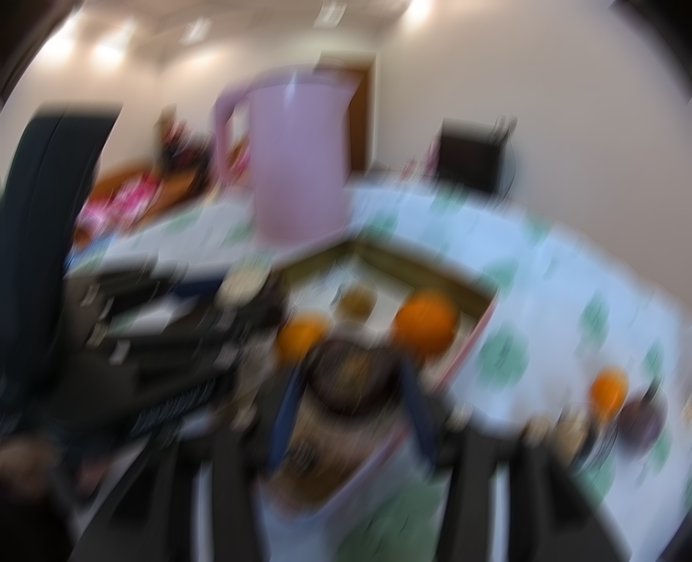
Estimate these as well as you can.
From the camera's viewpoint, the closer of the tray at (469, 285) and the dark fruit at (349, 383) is the dark fruit.
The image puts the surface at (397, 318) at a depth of 18.7 cm.
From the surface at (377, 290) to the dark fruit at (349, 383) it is 15.8 cm.
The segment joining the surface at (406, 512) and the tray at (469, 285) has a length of 16.8 cm.
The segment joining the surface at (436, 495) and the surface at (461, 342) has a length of 12.2 cm.
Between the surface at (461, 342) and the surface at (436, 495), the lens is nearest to the surface at (436, 495).
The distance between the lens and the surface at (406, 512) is 10.3 cm.
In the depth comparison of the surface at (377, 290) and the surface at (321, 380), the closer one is the surface at (321, 380).
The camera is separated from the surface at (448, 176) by 184.3 cm.
